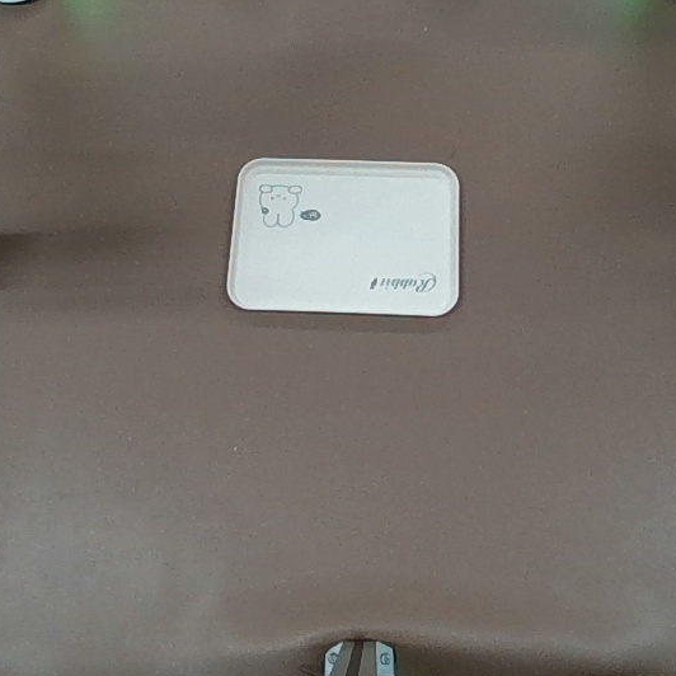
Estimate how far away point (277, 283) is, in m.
1.114
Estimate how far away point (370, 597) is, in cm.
97.3
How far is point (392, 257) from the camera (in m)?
1.126
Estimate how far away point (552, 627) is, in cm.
95.8
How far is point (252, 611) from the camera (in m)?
0.972
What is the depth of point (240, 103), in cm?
122.0
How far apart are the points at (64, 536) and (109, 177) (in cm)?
48.1
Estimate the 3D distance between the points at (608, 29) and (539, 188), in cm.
28.7
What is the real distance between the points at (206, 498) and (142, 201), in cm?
41.5
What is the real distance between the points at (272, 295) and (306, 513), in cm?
28.1
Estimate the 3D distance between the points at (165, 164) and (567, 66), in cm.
59.8
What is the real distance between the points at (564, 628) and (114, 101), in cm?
91.7
